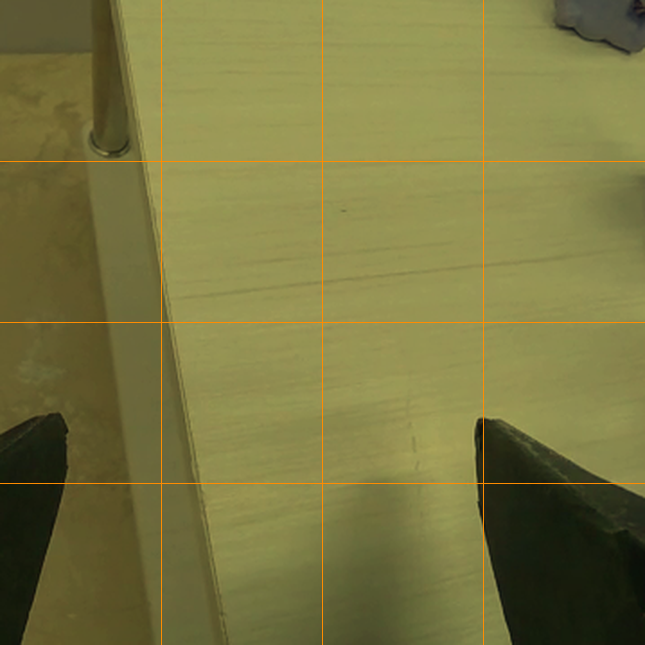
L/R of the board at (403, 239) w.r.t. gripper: right
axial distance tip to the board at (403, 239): 7 centimetres
